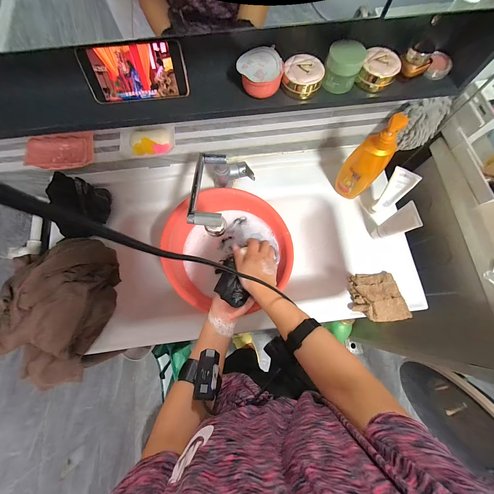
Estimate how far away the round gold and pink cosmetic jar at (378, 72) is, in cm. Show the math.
Edges: (388, 48), (371, 93)
True size across the view ≈ 8.8 cm
Size in pixels = sqrt((388 - 371)^2 + (93 - 48)^2) = 48 px
Focal length ≈ 220 px
Depth = focal length * true size / size in pixels = 220 * 8.8 / 48 = 40.3 cm
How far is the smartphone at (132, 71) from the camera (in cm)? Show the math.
Edges: (84, 74), (184, 65)
True size across the view ≈ 17.3 cm
Size in pixels = sqrt((184 - 84)^2 + (74 - 65)^2) = 100 px
Depth = focal length * true size / size in pixels = 220 * 17.3 / 100 = 38.1 cm
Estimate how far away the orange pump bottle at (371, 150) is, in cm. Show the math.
Edges: (407, 115), (339, 194)
True size across the view ≈ 25.6 cm
Size in pixels = sqrt((407 - 339)^2 + (194 - 115)^2) = 104 px
Depth = focal length * true size / size in pixels = 220 * 25.6 / 104 = 54.2 cm
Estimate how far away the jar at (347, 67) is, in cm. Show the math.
Edges: (352, 39), (331, 93)
True size across the view ≈ 10.1 cm
Size in pixels = sqrt((352 - 331)^2 + (93 - 39)^2) = 58 px
Depth = focal length * true size / size in pixels = 220 * 10.1 / 58 = 38.3 cm
